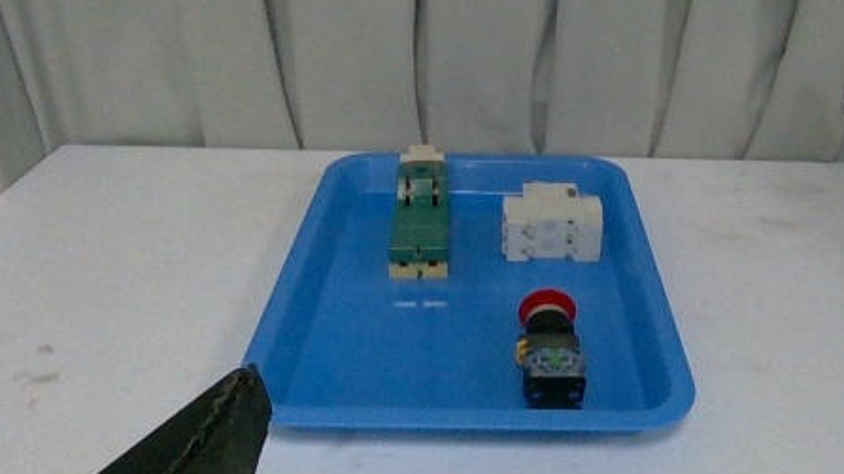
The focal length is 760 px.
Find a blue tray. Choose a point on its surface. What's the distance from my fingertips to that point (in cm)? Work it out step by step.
Where the fingertips would meet: at (558, 376), depth ≈ 10.2 cm
Blue tray: at (355, 348), depth ≈ 49.6 cm
Forward = object depth - fingertip depth = 49.6 - 10.2 = 39.4 cm
Right of the fingertips ≈ -9.9 cm
Down from the fingertips ≈ 6.5 cm
Distance = sqrt(forward^2 + right^2 + down^2) = sqrt(39.4^2 + (-9.9)^2 + 6.5^2) = 41.1 cm
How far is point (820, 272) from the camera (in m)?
0.583
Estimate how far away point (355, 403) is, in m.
0.452
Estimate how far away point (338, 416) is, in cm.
40.5
